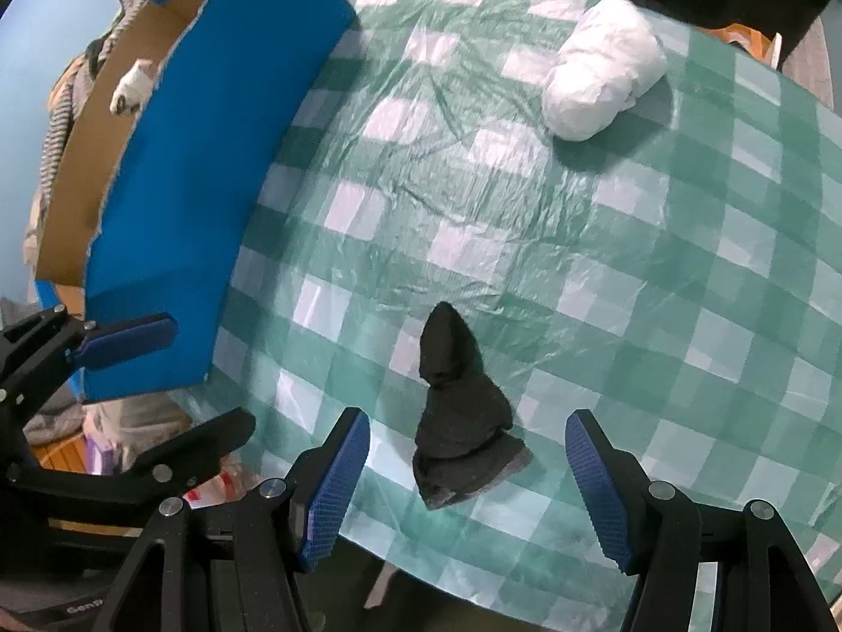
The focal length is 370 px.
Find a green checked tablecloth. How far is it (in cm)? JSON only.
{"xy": [691, 269], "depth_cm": 16.0}
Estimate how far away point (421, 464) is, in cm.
15.5
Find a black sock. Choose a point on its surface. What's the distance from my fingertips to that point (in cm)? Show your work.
Where the fingertips would meet: at (469, 426), depth ≈ 12.9 cm
Black sock: at (460, 414), depth ≈ 14.9 cm
Ahead = object depth - fingertip depth = 14.9 - 12.9 = 2.0 cm
Right of the fingertips ≈ -0.3 cm
Down from the fingertips ≈ 0.1 cm
Total distance = sqrt(ahead^2 + right^2 + down^2) = sqrt(2.0^2 + (-0.3)^2 + 0.1^2) = 2.0 cm
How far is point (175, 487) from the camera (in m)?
0.08
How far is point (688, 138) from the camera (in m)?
0.16
